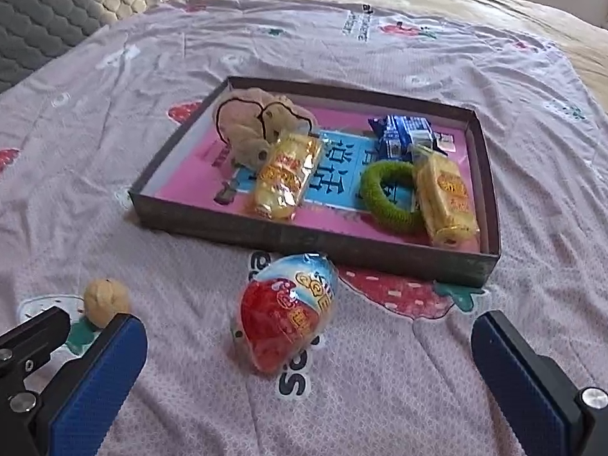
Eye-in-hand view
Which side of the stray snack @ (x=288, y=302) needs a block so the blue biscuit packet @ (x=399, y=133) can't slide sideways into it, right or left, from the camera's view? right
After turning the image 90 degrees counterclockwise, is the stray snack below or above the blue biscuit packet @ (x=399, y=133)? below
